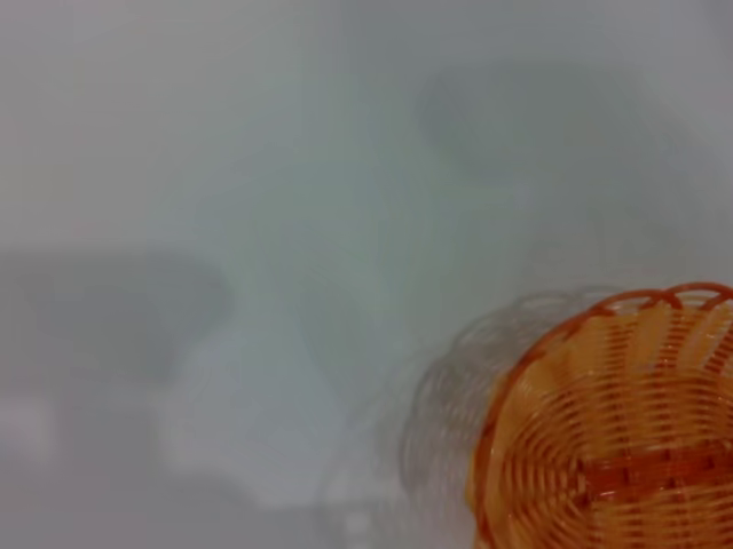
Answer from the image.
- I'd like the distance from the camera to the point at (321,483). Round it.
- about 27 cm
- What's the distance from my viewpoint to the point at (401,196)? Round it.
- about 31 cm
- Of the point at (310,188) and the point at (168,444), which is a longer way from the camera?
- the point at (310,188)
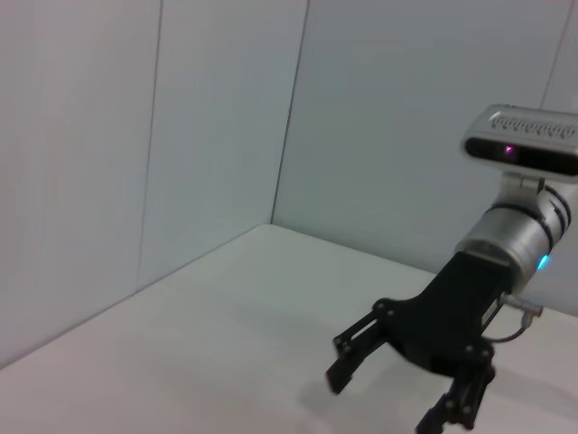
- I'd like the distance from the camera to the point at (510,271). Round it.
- about 45 cm
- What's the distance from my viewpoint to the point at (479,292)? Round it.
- about 43 cm
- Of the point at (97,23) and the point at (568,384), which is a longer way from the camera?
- the point at (568,384)
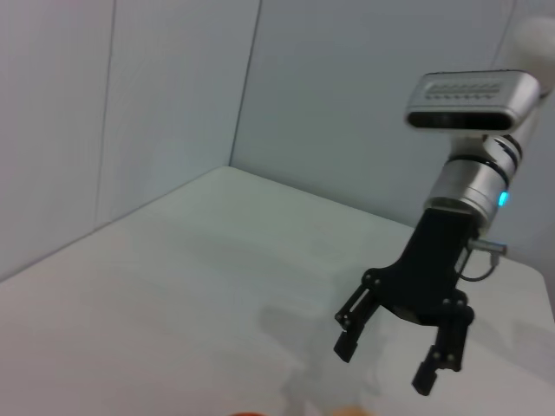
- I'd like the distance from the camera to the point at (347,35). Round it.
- about 86 cm
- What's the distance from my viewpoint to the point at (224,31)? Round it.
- about 79 cm
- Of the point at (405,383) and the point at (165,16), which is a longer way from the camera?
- the point at (165,16)
